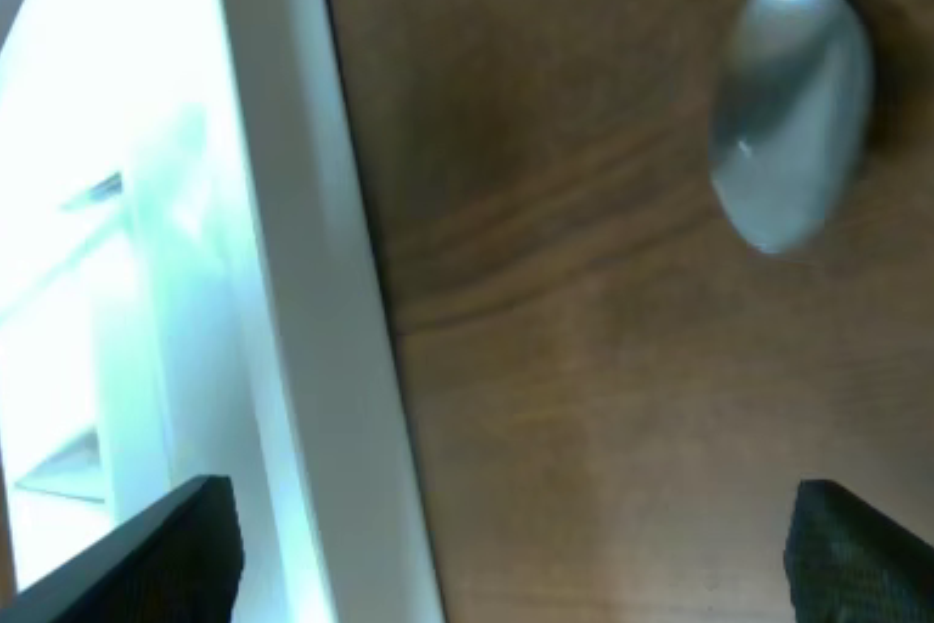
Horizontally, the spoon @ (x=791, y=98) is offset from the gripper to the right.
Only counting the approach direction, the spoon is forward of the fingertip plane by 4.7 centimetres.
The gripper-frame vertical offset from the gripper line to the spoon comes out to 3.9 centimetres up.
